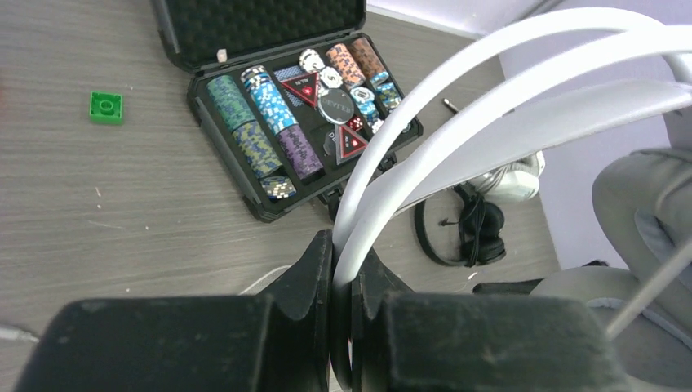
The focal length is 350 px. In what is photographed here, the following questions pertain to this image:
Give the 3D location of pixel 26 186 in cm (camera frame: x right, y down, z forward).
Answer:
(-34.6, -1.3, 37.8)

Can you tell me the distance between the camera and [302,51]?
54.0 cm

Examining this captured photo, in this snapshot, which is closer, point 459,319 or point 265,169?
point 459,319

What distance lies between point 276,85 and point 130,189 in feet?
0.762

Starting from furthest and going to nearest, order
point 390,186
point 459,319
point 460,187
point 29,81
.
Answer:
1. point 460,187
2. point 29,81
3. point 390,186
4. point 459,319

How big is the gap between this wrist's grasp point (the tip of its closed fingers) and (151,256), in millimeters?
355

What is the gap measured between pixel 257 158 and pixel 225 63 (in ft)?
0.460

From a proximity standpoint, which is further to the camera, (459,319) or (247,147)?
(247,147)

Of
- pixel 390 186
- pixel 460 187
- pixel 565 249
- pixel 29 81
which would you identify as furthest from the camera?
pixel 565 249

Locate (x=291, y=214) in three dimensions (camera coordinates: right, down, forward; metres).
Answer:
(-0.079, 0.023, 0.515)

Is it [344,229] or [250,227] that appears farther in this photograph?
[250,227]

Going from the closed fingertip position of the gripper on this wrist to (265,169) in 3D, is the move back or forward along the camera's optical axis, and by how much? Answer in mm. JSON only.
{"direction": "forward", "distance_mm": 295}

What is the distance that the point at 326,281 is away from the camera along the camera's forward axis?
94 millimetres

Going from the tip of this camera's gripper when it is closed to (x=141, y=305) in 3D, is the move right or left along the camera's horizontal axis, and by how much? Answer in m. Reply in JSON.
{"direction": "left", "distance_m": 0.017}

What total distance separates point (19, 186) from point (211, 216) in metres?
0.198

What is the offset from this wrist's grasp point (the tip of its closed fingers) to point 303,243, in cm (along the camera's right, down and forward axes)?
(-5.9, 4.8, 36.2)

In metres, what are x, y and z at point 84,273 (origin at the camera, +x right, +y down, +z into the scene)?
(-0.285, 0.083, 0.381)

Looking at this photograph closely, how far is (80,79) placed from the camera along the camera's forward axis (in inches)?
16.95

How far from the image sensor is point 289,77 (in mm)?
517

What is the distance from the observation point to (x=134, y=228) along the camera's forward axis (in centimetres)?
41.5

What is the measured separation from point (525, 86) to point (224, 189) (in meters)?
0.445

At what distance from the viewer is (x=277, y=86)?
1.634 feet

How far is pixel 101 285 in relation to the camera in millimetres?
386

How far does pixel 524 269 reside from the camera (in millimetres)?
732

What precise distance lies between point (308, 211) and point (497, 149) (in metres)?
0.437

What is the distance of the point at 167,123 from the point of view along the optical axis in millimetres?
466
